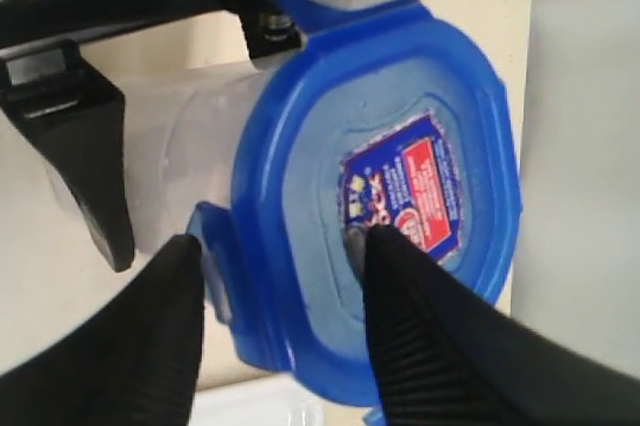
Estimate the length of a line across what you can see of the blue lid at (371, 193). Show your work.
True size ~ 8.0 cm
Opposite edges: (296, 377), (442, 21)
Apparent size = sqrt((442 - 296)**2 + (377 - 21)**2) = 385 px
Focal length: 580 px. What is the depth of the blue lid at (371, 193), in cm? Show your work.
Depth = focal length * true size / apparent size = 580 * 8.0 / 385 = 12.1 cm
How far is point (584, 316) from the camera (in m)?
0.450
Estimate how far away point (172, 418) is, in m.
0.091
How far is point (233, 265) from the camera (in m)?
0.113
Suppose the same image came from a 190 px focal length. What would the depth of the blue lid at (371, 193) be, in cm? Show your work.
Depth = focal length * true size / apparent size = 190 * 8.0 / 385 = 3.9 cm
